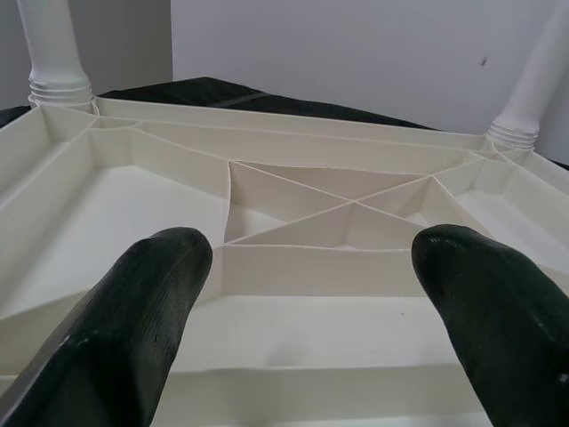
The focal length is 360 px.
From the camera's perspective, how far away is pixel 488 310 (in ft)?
0.235

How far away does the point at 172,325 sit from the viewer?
76mm

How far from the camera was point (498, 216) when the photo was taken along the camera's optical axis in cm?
29.2

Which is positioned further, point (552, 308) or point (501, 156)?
point (501, 156)

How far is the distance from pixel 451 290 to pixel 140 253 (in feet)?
0.231

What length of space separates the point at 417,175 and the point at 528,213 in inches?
4.00

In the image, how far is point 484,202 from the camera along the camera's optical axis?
316 mm

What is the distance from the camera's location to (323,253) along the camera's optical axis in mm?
184

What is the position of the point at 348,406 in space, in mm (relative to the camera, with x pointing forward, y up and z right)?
(135, -75, 24)

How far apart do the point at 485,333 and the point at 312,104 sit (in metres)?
0.562

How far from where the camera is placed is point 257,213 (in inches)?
9.94

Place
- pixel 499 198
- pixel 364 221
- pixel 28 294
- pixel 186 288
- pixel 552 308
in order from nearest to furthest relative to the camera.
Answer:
pixel 552 308 < pixel 186 288 < pixel 28 294 < pixel 364 221 < pixel 499 198

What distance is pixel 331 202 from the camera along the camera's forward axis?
24.1cm

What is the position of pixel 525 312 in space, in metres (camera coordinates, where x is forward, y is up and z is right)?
(0.062, -0.018, 0.042)

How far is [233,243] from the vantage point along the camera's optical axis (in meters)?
0.179

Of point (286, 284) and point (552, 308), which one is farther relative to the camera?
point (286, 284)

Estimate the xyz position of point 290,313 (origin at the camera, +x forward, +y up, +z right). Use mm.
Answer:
(174, -51, 2)

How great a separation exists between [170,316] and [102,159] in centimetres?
24.9

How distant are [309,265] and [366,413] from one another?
0.233ft

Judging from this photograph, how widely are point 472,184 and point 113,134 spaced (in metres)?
0.320

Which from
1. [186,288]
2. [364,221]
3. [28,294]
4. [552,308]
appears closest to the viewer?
[552,308]

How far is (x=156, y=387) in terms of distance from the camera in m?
0.069

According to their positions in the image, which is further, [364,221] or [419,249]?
[364,221]
